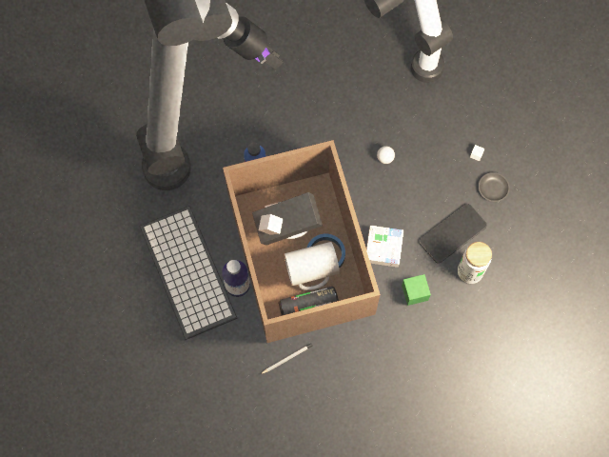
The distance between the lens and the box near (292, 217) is 2.42 m.
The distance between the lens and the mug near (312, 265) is 2.42 m.
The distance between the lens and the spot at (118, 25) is 2.73 m.
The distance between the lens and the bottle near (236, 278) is 2.39 m.
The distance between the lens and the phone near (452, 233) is 2.54 m.
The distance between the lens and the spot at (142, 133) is 2.46 m.
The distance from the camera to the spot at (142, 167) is 2.57 m.
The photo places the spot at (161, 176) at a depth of 2.56 m.
